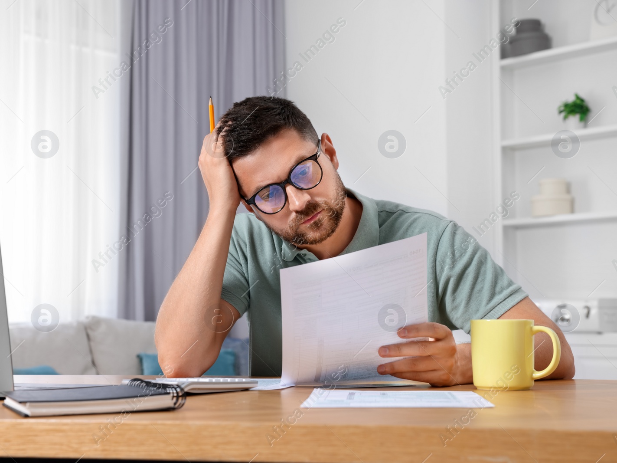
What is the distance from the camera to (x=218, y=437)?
55 cm

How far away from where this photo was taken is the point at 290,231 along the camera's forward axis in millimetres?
1327

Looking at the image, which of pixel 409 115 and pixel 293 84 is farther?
pixel 293 84

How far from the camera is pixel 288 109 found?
139 cm

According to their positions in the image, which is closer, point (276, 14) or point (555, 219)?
point (555, 219)

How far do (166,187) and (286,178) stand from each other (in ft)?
7.26

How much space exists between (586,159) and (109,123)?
257 centimetres

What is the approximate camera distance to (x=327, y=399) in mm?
715

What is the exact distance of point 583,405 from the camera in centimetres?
66

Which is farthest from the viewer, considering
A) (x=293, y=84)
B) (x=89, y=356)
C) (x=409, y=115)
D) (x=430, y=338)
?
(x=293, y=84)

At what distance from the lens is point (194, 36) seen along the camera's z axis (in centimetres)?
347

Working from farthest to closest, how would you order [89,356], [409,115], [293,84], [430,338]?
1. [293,84]
2. [409,115]
3. [89,356]
4. [430,338]

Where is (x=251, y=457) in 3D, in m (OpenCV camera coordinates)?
(-0.05, 0.20, 0.54)

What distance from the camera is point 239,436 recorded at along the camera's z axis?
54cm

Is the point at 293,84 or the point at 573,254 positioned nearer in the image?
the point at 573,254

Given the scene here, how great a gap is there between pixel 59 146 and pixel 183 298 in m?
2.00

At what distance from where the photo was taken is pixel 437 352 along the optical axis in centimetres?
89

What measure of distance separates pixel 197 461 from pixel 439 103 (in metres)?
2.86

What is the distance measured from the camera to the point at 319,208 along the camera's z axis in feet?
4.25

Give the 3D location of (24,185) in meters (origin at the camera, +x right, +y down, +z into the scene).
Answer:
(-1.32, -0.22, 2.77)

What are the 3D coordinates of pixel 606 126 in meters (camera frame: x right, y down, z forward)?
(1.52, -0.54, 3.05)

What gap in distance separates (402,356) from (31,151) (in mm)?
2436

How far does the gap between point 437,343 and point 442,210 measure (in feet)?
7.64
